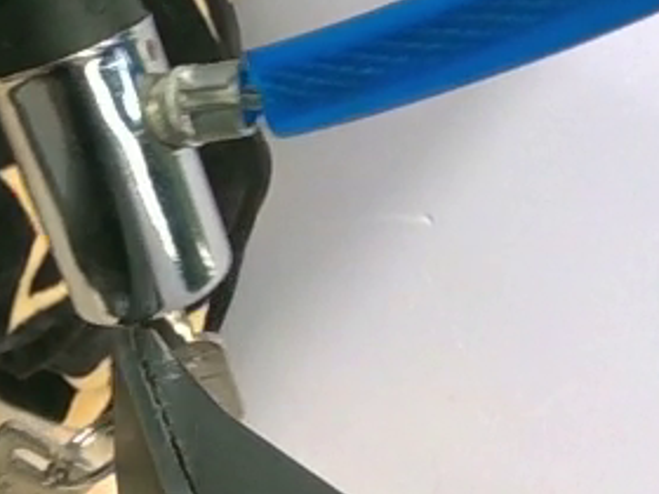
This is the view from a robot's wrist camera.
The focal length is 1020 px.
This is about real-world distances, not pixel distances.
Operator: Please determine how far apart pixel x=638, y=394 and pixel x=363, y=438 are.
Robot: 190 millimetres.
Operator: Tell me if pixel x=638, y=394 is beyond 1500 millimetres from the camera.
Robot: Nope.
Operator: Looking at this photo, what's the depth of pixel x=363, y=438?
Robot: 796 millimetres.
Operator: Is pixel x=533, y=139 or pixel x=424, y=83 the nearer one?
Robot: Pixel x=424, y=83.
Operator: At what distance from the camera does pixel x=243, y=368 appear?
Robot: 840 millimetres.
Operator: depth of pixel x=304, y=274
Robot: 826 millimetres.
